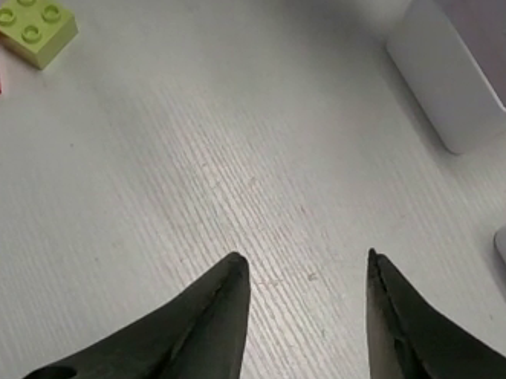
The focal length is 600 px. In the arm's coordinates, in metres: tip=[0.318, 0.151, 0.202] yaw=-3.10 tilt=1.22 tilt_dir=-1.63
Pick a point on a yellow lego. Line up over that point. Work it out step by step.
Yellow lego: at (34, 25)
Going straight down, the gripper lands at: (221, 337)
Offset right in the picture ≈ -0.113 m
Offset up in the picture ≈ 0.156 m
Picture right, in the arm's axes = (cos(yaw), sin(yaw)) = (cos(-3.10), sin(-3.10)) = (-0.999, -0.042)
Picture up, in the arm's axes = (-sin(yaw), cos(yaw)) = (0.042, -0.999)
Move = offset right × picture right + offset up × picture up = -0.113 × (-0.999, -0.042) + 0.156 × (0.042, -0.999) = (0.119, -0.151) m
Target = tip + move = (0.318, 0.151) + (0.119, -0.151) = (0.437, 0.000) m
Distance to move = √(0.119² + (-0.151)²) = 0.192 m
Lined up to begin with (within 0.02 m)? 0.192 ≥ 0.02, so no
